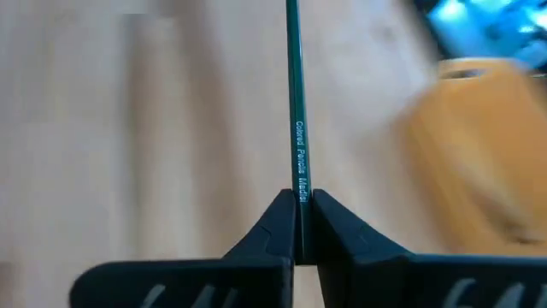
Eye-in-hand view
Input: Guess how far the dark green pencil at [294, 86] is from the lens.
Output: 11.4 centimetres
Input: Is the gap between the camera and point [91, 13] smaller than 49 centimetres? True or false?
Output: true
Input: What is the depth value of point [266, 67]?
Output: 28.5 centimetres
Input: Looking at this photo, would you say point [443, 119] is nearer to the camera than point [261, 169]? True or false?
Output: false
